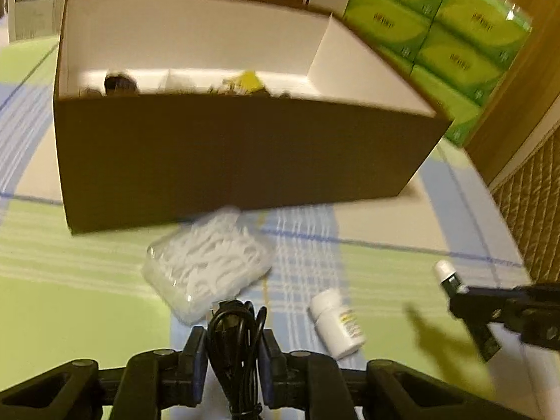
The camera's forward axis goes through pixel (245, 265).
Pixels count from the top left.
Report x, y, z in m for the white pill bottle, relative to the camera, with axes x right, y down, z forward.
[0.072, 0.060, 0.243]
